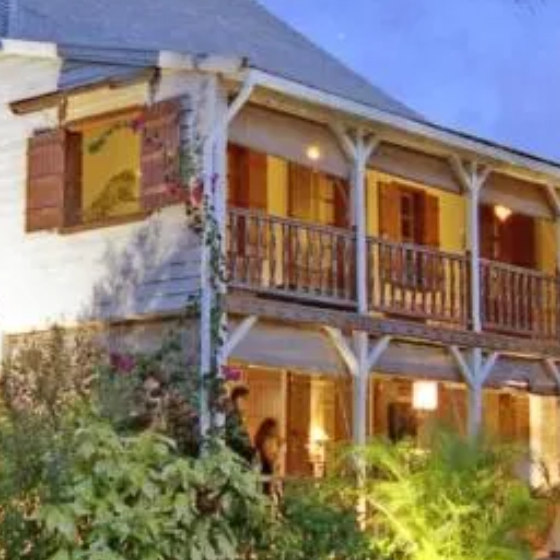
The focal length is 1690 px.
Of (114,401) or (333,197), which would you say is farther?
(333,197)

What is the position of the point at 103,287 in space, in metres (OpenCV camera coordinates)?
(-1.65, 0.07, 15.78)

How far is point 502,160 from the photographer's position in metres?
18.4

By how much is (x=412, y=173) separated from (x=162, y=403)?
4.56m

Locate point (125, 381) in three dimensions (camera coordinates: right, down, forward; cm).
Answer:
(-131, 86, 1427)

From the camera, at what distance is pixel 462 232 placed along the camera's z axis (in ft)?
71.6

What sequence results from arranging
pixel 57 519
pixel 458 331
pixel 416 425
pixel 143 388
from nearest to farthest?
pixel 57 519, pixel 143 388, pixel 458 331, pixel 416 425

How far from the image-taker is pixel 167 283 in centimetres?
1518

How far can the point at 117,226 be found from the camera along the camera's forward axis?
621 inches

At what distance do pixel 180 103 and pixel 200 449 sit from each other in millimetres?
3198

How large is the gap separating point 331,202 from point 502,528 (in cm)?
655

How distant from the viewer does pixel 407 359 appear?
1742 centimetres

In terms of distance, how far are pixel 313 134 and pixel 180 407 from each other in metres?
3.37

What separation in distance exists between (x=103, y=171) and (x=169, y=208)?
8.96 feet

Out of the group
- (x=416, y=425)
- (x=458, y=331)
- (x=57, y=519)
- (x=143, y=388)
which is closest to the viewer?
(x=57, y=519)

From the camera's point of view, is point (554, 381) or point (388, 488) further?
point (554, 381)

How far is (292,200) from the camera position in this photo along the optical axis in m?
20.0

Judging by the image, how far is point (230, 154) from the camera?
751 inches

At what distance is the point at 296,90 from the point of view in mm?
15344

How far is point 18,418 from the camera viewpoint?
13.9 metres

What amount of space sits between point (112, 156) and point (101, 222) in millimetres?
2062

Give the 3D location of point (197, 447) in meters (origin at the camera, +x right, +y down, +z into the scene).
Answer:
(-0.71, 1.44, 14.48)

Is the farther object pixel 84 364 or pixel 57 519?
pixel 84 364
